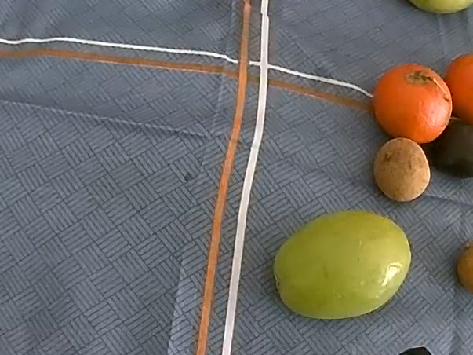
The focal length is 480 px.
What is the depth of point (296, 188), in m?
0.20
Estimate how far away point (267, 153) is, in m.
0.20
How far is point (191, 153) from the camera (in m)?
0.20
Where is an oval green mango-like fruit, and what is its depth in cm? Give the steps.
Position in the image: (343, 264)
Edge pixels: (332, 213), (353, 316)
Apparent size = sqrt((353 - 332)^2 + (316 - 213)^2) = 105 px
True size: about 3.7 cm
Depth = focal length * true size / apparent size = 480 * 3.7 / 105 = 16.9 cm
